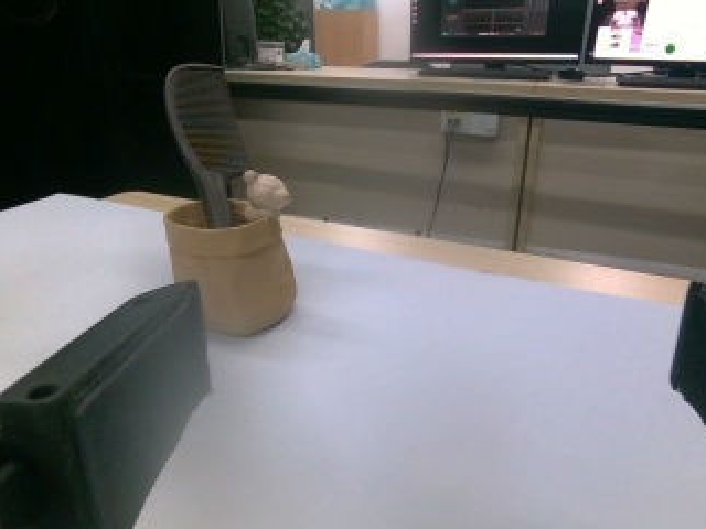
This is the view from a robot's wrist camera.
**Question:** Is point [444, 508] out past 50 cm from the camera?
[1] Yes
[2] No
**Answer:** 2

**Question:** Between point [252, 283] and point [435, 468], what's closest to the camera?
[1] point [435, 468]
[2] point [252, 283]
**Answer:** 1

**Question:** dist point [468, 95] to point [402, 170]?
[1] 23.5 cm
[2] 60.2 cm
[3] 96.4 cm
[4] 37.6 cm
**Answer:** 4

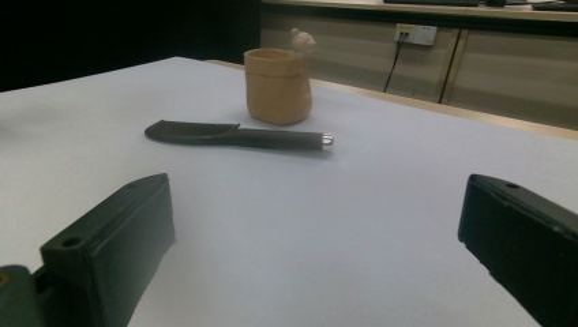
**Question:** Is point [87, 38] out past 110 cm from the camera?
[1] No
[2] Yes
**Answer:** 1

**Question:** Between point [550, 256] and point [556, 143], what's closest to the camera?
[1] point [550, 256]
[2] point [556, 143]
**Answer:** 1

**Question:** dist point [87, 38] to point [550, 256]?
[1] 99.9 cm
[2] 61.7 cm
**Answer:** 1

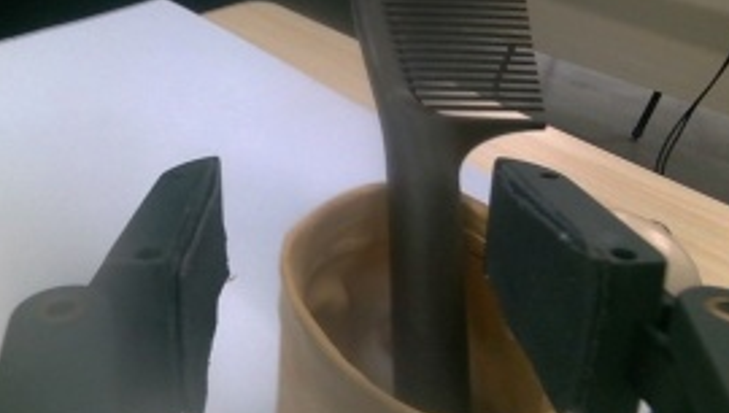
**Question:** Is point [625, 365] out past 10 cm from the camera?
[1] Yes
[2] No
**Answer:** 2

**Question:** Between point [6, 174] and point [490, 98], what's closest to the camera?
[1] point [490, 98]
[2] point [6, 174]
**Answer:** 1

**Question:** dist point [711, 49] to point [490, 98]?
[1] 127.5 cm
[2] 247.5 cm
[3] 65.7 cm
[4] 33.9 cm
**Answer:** 1

